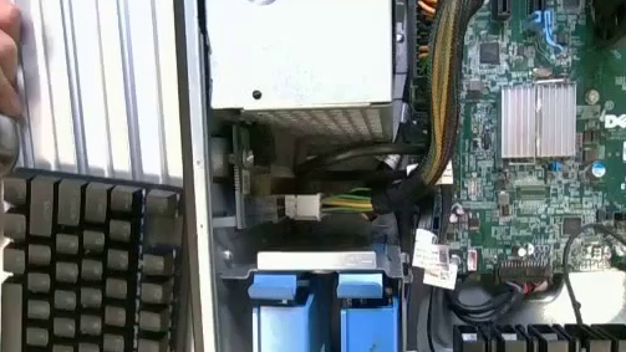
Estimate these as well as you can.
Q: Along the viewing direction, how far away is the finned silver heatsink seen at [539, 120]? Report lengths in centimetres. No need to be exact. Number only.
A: 29
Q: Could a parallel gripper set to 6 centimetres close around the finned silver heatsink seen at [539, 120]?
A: Yep.
